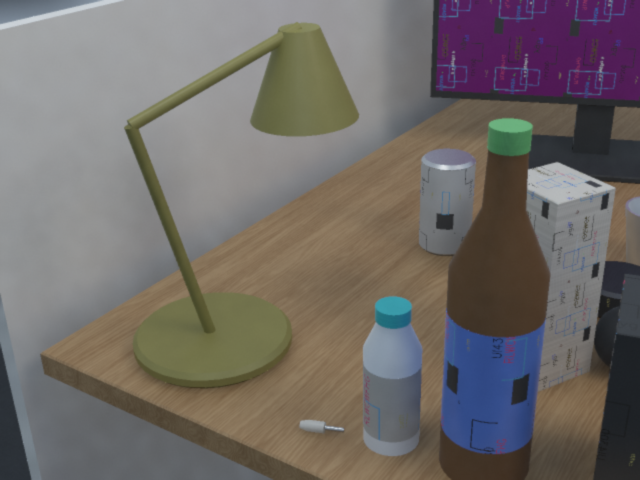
From the camera's point of view, is the bottle @ (495, 323) or the can @ (446, 200) farther away? -> the can
Find the distance between the plug @ (318, 426) and the camera. In cm, please. No need to be exact. -> approx. 76 cm
Estimate the true distance between the can @ (446, 200) and the plug @ (318, 426). In cm, please. No need to be exact. -> approx. 38 cm
How far is the point at (416, 410) from me, looking through this camera? In cm, please. No need to be exact. -> approx. 72 cm
Distance between the point at (469, 467) and the bottle @ (495, 323) please
In cm, please. No need to be exact. -> approx. 14 cm
In this image, which is closer: the point at (558, 86) or the point at (469, 467)? -> the point at (469, 467)
